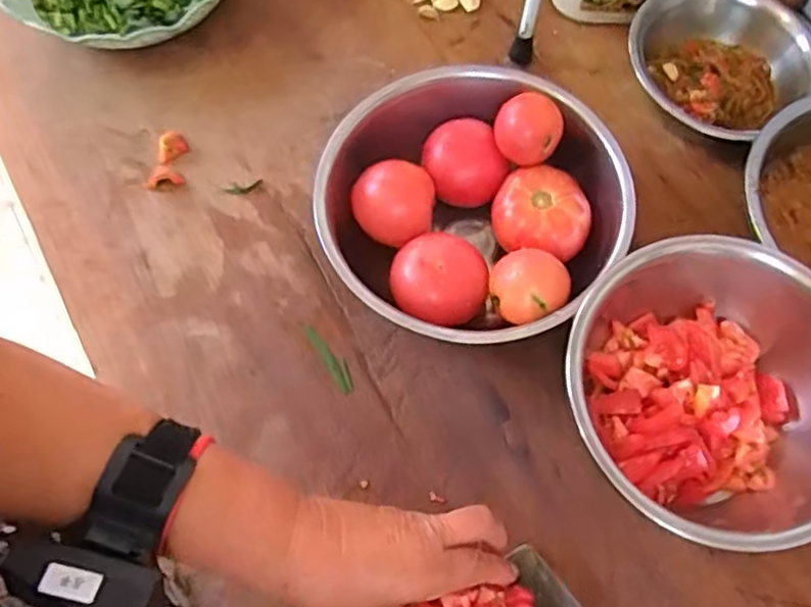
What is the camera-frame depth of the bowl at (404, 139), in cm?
48.9
